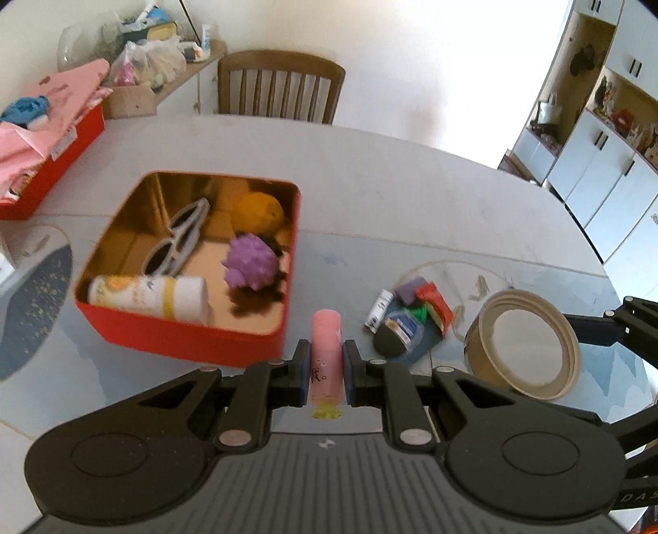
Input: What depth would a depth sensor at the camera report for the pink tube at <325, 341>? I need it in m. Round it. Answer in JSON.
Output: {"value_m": 0.15}
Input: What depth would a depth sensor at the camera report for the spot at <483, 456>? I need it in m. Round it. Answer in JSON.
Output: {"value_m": 0.05}
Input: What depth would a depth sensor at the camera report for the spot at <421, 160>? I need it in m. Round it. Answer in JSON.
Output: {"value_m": 0.54}
